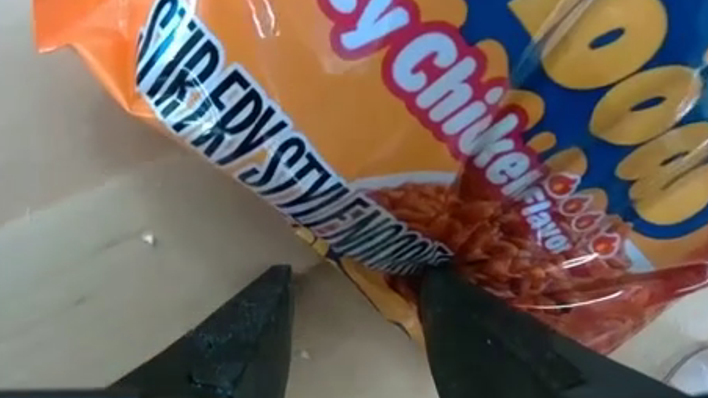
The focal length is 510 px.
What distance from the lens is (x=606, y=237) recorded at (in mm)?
91

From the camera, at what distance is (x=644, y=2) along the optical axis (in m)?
0.067

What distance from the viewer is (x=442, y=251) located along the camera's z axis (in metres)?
0.093

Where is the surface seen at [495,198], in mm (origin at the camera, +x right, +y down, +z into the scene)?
(23, 0, 85)

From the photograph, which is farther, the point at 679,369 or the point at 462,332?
the point at 679,369

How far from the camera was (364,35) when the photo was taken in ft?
0.217

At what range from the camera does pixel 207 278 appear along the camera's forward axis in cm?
9.0

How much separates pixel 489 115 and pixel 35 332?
80mm

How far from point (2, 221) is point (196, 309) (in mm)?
35

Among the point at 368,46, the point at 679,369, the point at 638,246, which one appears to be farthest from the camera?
the point at 679,369

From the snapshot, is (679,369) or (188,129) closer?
(188,129)

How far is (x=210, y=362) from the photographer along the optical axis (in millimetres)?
63

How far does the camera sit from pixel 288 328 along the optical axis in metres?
0.094

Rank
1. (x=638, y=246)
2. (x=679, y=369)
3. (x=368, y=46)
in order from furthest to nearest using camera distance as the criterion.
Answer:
(x=679, y=369) → (x=638, y=246) → (x=368, y=46)

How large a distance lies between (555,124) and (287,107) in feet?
0.128

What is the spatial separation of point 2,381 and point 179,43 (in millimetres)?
63

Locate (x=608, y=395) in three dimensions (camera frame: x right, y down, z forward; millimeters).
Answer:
(28, 22, 59)

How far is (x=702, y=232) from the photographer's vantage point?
91 millimetres

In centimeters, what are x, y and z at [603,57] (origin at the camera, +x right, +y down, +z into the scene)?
(3.3, -1.9, 7.1)

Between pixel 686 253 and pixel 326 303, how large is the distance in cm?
6.5

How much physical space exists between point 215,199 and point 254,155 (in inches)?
0.80

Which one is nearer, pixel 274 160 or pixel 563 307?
pixel 274 160

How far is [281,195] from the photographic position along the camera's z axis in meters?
0.078
